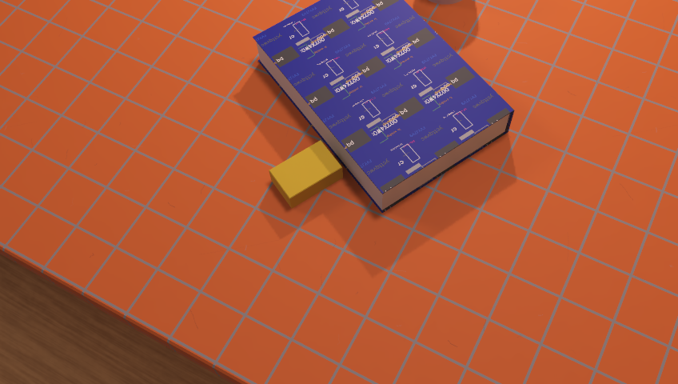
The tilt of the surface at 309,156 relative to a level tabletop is 0 deg.
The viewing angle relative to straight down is 29 deg.
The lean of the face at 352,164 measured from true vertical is 1 deg.
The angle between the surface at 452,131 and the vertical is 90 deg.
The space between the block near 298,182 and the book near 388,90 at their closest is 0.7 cm.
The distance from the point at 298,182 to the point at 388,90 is 11.6 cm.
